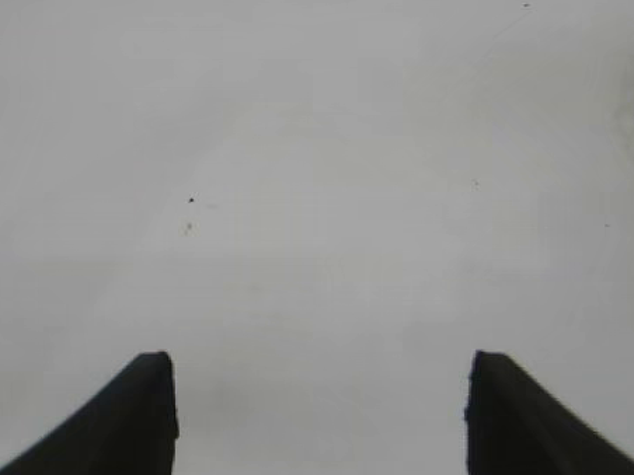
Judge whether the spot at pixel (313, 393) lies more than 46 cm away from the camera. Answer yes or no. No
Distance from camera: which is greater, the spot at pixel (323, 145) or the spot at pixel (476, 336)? spot at pixel (323, 145)
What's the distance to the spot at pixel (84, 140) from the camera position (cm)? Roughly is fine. 47
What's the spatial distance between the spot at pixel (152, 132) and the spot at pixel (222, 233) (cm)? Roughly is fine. 10
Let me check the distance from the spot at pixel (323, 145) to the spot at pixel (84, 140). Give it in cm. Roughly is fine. 15
